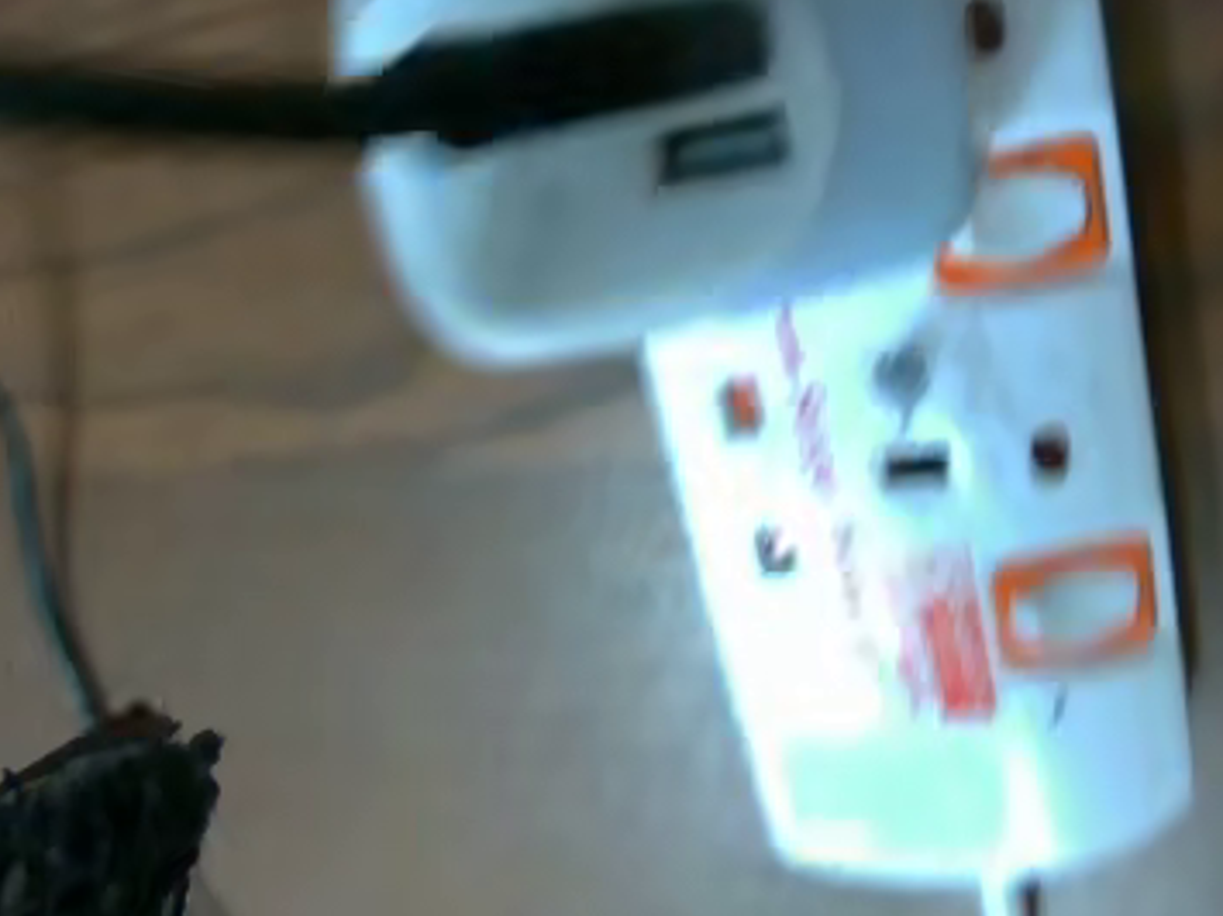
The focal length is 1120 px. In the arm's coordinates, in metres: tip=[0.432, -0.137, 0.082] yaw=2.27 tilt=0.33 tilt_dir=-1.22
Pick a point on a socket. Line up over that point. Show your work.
Socket: pixel (938, 466)
Spot straight below the gripper: (846, 480)
Gap right in the image ≈ 0.012 m
Gap up in the image ≈ 0.004 m
Image right, in the arm's axes = (cos(yaw), sin(yaw)) = (cos(2.27), sin(2.27)) = (-0.644, 0.765)
Image up, in the arm's axes = (-sin(yaw), cos(yaw)) = (-0.765, -0.644)
Move = gap right × image right + gap up × image up = 0.012 × (-0.644, 0.765) + 0.004 × (-0.765, -0.644) = (-0.011, 0.007) m
Target = tip + move = (0.432, -0.137) + (-0.011, 0.007) = (0.421, -0.130) m
Length of the move = √((-0.011)² + 0.007²) = 0.013 m
Already lined up (within 0.02 m)? 0.013 < 0.02, so yes
